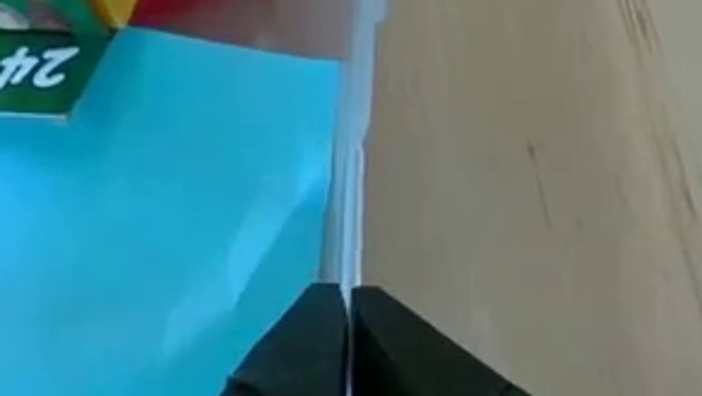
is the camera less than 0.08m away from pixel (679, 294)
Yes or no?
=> no
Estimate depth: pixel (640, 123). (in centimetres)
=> 17.9cm
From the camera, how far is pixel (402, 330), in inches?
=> 3.5in
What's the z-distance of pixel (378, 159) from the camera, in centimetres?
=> 16.8cm
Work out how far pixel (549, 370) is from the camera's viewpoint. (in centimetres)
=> 15.3cm
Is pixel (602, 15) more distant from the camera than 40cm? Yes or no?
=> no
